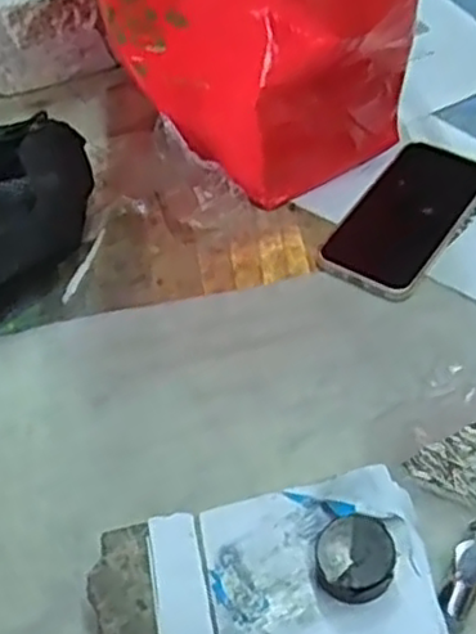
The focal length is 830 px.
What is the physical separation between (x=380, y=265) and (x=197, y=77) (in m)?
0.183

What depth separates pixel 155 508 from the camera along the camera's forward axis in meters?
0.478

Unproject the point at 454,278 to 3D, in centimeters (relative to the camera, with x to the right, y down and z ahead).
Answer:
(15.0, -2.6, 57.0)

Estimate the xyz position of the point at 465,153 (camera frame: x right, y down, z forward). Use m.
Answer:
(0.174, -0.124, 0.638)

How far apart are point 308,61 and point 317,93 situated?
3.0 cm

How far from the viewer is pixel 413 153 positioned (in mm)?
638

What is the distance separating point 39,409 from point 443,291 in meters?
0.279

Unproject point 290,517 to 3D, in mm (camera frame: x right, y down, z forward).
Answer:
(27, 104, 423)

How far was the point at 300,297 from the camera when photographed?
55.8 cm

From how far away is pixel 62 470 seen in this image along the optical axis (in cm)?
49.7

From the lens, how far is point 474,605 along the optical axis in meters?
0.423

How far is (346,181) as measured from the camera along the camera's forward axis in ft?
2.084

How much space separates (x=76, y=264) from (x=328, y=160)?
0.199m

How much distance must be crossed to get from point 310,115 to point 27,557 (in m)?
0.340

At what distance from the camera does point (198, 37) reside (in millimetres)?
570

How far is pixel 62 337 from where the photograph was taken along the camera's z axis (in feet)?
1.821

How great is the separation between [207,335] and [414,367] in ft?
0.448

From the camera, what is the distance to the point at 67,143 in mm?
613

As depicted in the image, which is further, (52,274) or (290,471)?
(52,274)

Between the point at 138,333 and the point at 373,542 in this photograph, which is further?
the point at 138,333

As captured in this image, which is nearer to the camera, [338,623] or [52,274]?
[338,623]

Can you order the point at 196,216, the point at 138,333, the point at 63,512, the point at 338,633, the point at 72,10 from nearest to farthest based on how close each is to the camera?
the point at 338,633 → the point at 63,512 → the point at 138,333 → the point at 196,216 → the point at 72,10

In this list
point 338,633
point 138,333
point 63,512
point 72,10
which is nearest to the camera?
point 338,633
